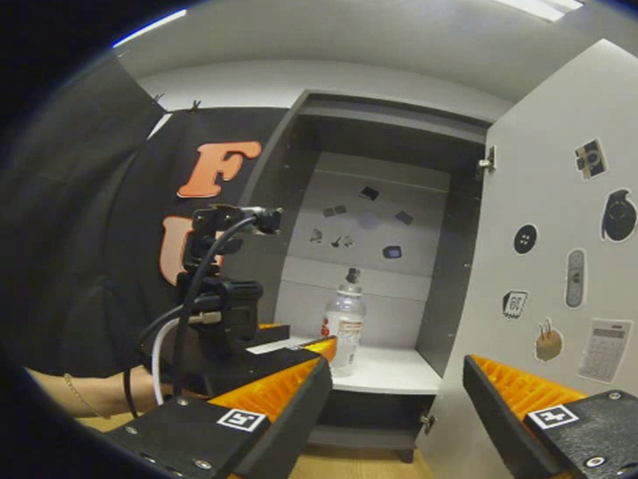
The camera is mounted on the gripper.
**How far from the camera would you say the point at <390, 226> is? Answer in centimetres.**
76.2 centimetres

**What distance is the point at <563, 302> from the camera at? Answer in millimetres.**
164 millimetres

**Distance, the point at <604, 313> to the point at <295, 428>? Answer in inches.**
8.4 inches

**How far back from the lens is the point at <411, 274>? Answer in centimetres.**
72.8 centimetres

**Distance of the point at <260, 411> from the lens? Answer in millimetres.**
88 millimetres

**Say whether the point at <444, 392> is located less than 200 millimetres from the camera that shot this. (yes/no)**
no

